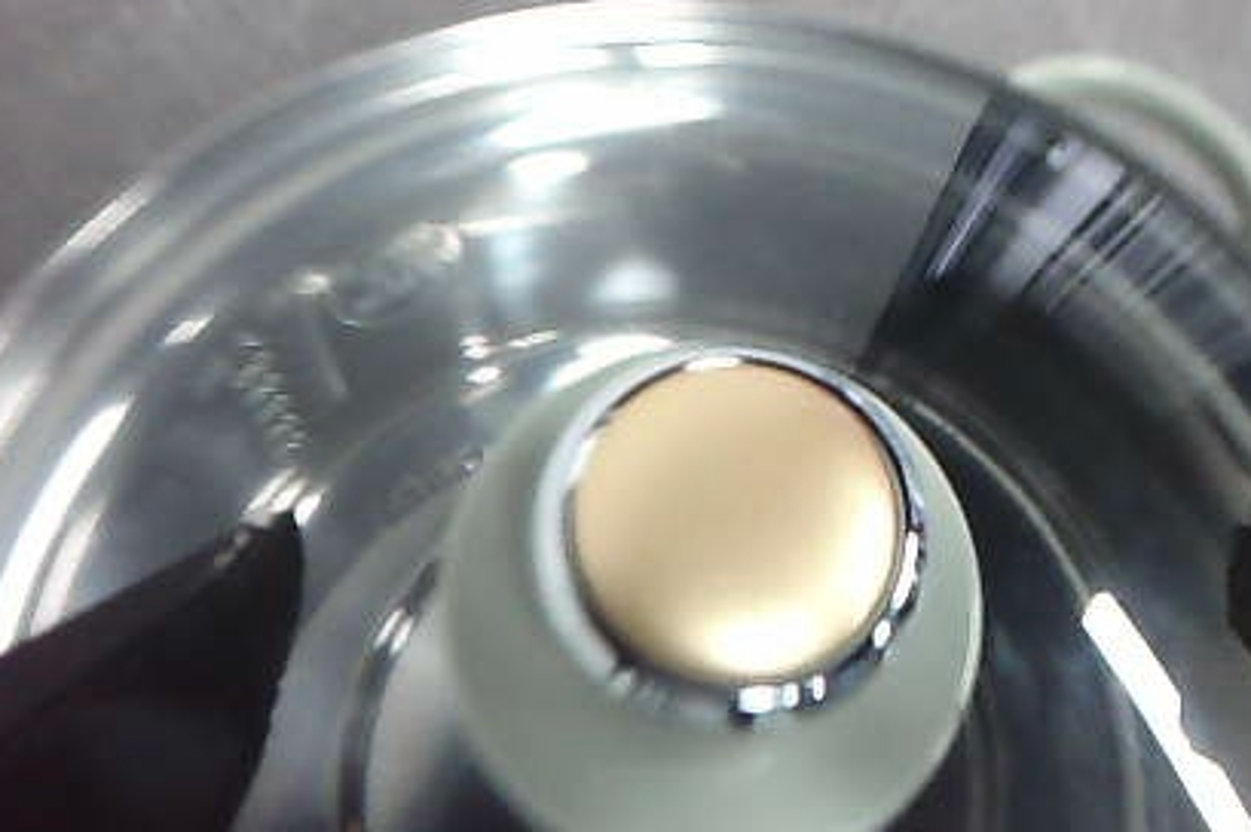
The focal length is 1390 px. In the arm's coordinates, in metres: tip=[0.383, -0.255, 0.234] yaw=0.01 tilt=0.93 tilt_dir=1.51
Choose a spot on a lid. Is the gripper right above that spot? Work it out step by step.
Lid: at (539, 191)
Going straight down, the gripper lands at: (752, 654)
Offset right in the picture ≈ -0.037 m
Offset up in the picture ≈ 0.109 m
Picture right, in the arm's axes = (cos(yaw), sin(yaw)) = (cos(0.01), sin(0.01)) = (1.000, 0.010)
Picture up, in the arm's axes = (-sin(yaw), cos(yaw)) = (-0.010, 1.000)
Move = offset right × picture right + offset up × picture up = -0.037 × (1.000, 0.010) + 0.109 × (-0.010, 1.000) = (-0.038, 0.109) m
New position = tip + move = (0.383, -0.255) + (-0.038, 0.109) = (0.345, -0.146) m
Length of the move = √((-0.038)² + 0.109²) = 0.115 m
Lined up (within 0.02 m)? 0.115 ≥ 0.02, so no
